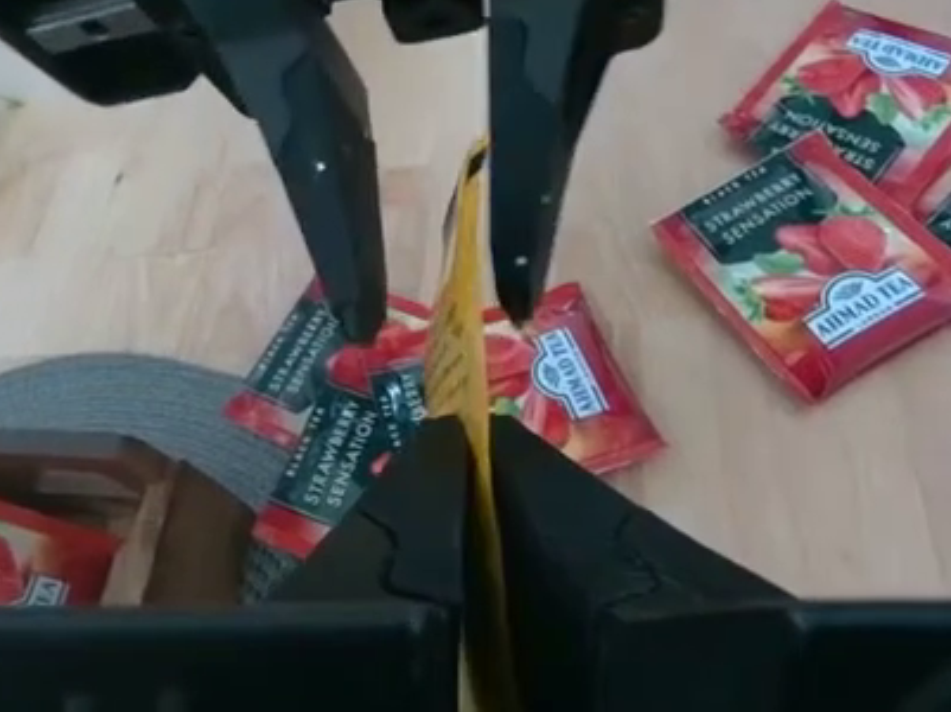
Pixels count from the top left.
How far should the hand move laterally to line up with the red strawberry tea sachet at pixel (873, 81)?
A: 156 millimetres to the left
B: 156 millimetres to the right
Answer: B: 156 millimetres to the right
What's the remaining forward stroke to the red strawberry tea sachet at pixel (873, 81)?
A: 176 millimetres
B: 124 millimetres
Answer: A: 176 millimetres
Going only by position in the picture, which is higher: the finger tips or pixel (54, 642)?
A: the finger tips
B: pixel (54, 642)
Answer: A: the finger tips
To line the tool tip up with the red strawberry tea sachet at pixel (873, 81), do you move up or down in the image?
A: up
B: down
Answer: A: up
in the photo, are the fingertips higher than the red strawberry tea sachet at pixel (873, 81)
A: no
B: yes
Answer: A: no
